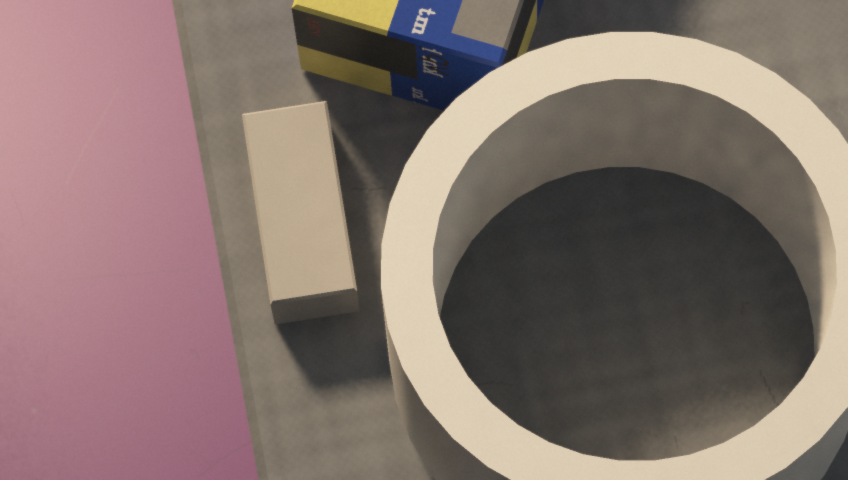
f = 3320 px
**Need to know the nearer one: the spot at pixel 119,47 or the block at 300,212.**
block at 300,212

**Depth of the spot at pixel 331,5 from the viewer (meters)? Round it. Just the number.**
0.66

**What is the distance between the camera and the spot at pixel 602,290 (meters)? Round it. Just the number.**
0.67

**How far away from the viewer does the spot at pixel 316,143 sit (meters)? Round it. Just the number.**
0.67

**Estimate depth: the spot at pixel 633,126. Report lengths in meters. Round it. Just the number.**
0.66

